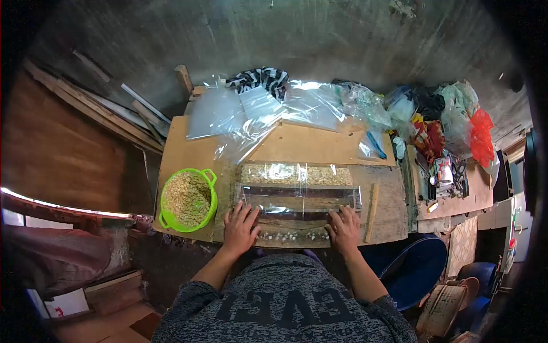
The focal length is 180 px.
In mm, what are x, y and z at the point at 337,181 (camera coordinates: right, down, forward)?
(228, 34, 553)

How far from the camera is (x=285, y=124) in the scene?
69.2cm

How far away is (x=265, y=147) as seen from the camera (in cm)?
66.2

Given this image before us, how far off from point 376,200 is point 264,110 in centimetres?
57.4

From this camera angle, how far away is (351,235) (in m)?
0.45

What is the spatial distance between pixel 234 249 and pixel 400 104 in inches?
35.85

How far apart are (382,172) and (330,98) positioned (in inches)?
15.36

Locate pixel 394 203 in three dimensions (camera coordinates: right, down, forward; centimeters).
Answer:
(49.3, 12.7, 55.2)

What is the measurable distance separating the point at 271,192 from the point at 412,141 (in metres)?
0.69

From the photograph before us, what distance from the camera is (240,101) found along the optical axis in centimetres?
73.3

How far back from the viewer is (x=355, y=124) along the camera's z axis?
676 mm

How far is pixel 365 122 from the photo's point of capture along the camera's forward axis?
26.59 inches

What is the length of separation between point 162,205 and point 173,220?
0.209 ft

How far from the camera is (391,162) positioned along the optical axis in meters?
0.62

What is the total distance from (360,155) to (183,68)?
881 millimetres

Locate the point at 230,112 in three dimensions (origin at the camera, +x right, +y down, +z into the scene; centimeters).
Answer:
(-16.2, -24.8, 71.0)

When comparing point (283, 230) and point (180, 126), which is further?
point (180, 126)

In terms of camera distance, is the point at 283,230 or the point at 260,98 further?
the point at 260,98

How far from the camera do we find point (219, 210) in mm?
580

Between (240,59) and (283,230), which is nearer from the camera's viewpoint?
(283,230)

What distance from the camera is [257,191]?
0.59 metres
